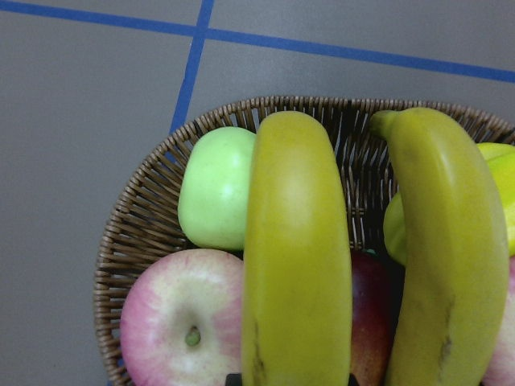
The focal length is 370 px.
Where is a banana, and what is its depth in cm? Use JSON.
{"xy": [298, 289], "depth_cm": 12.7}
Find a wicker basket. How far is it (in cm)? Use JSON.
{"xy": [142, 232], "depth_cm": 24.2}
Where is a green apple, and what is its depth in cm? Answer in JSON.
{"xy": [213, 197], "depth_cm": 20.5}
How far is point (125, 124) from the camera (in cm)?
29.0
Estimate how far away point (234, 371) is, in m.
0.175
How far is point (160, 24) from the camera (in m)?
0.309
